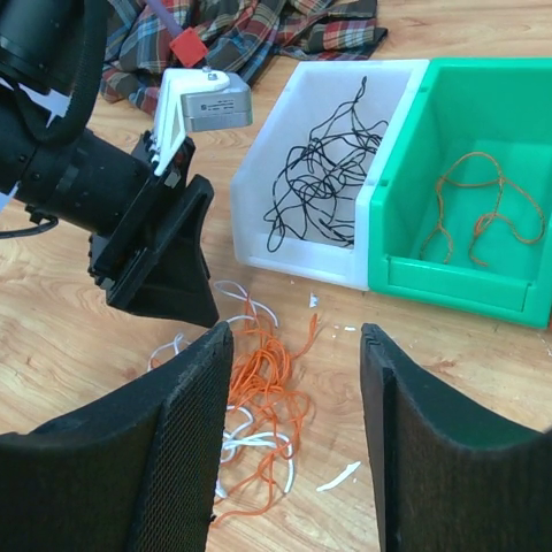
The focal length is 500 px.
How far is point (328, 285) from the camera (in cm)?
40.5
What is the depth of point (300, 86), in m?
0.429
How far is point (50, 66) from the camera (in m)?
0.252
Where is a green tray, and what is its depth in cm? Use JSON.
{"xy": [499, 106], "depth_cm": 38.2}
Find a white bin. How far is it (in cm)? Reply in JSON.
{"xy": [323, 83], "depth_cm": 43.1}
